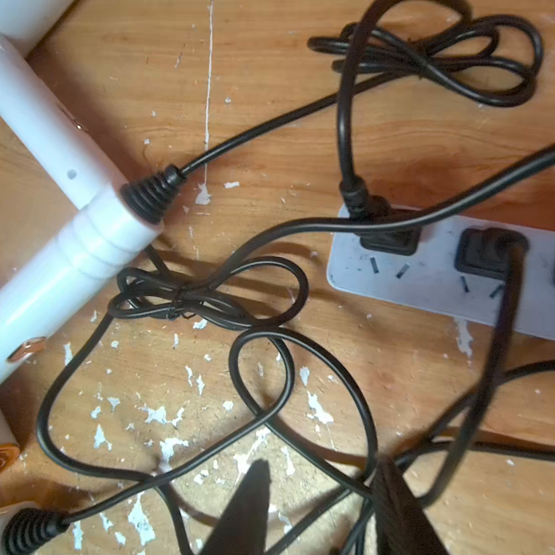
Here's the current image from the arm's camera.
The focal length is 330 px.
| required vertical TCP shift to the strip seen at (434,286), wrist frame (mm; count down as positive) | -19 |
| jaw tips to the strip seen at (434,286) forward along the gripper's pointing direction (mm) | 78 |
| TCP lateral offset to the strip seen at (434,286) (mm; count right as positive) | 51 |
